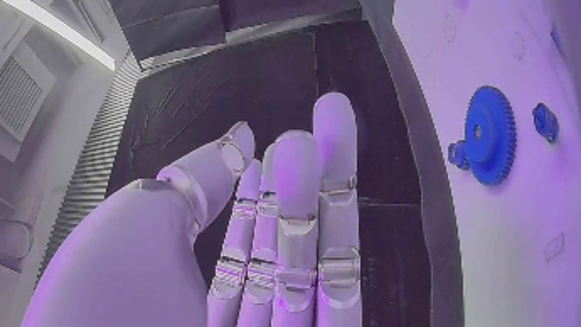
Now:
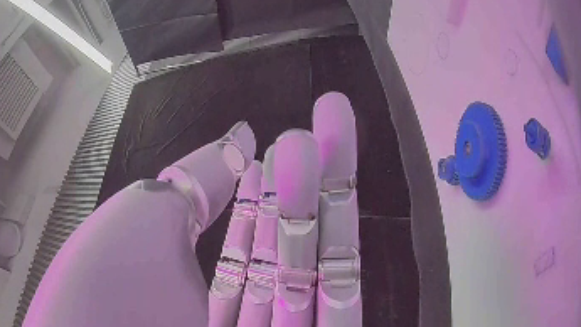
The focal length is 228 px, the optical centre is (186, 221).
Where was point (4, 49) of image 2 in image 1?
[6, 53]
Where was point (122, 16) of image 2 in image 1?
[123, 12]
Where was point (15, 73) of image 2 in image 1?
[19, 76]
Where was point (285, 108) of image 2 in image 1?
[291, 97]
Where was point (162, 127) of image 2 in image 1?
[167, 121]
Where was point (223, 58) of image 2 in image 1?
[226, 49]
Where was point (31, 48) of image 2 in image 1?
[33, 50]
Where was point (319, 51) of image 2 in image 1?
[323, 38]
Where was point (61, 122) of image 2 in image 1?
[66, 121]
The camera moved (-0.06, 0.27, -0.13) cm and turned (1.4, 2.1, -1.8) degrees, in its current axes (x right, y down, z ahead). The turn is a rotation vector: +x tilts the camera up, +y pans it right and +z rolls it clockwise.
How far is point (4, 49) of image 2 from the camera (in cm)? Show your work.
In image 1: (6, 53)
Lens distortion: too large to triangulate
Depth by eye ≈ 111.2 cm
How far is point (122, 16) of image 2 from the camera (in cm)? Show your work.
In image 1: (123, 12)
Lens distortion: too large to triangulate
Depth by eye ≈ 94.7 cm
